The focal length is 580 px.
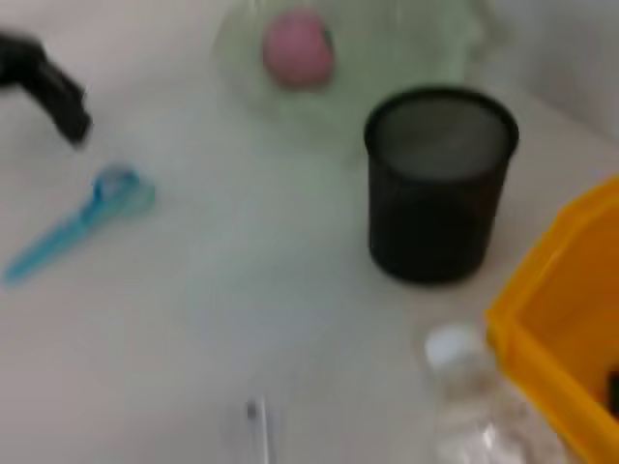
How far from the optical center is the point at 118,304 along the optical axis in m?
0.386

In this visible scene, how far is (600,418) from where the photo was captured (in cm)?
25.8

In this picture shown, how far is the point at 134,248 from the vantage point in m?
0.415

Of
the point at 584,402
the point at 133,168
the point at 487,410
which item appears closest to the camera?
the point at 584,402

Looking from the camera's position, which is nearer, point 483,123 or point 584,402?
point 584,402

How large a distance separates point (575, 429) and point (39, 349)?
1.014 feet

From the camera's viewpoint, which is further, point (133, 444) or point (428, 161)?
point (428, 161)

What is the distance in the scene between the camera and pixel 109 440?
1.084 ft

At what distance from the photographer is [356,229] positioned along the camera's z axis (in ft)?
1.355

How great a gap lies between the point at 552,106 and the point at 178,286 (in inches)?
12.86

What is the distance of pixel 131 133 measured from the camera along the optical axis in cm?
49.4

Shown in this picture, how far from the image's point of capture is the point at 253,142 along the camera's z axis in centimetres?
47.7

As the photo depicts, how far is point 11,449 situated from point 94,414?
0.156 ft

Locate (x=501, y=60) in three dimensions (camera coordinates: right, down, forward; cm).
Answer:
(15.7, -14.7, 50.0)

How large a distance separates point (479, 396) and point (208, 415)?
0.504 feet

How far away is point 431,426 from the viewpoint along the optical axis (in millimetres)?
323

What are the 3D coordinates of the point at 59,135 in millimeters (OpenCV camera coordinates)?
(-216, -82, 498)

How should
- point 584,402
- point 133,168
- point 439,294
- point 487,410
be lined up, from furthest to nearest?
point 133,168 > point 439,294 > point 487,410 > point 584,402

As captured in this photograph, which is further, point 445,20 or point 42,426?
point 445,20

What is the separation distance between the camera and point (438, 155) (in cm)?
37.5

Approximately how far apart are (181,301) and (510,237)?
22.5 centimetres

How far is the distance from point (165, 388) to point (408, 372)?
0.143 meters

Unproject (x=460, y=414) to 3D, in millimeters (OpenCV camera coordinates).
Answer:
(80, 100, 327)
